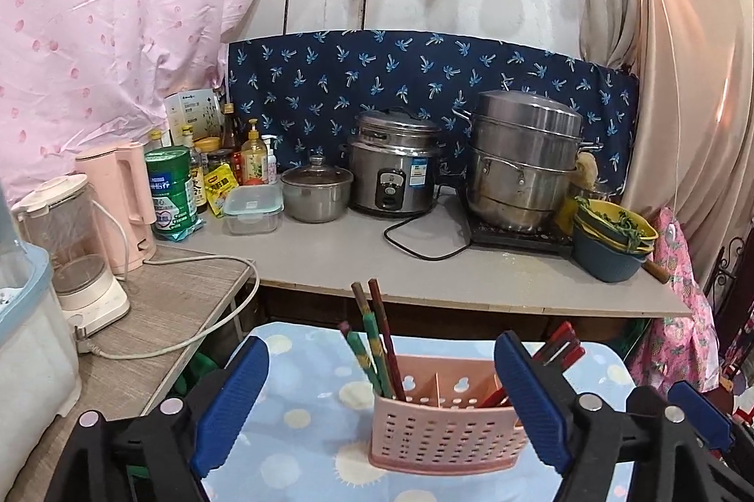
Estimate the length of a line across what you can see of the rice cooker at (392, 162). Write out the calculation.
Actual size ≈ 23.1 cm
Edges: (350, 160), (438, 165)
Size in the image = √((438 - 350)² + (165 - 160)²) = 88 px
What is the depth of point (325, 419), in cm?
38.2
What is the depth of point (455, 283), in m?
0.628
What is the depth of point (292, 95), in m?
1.007
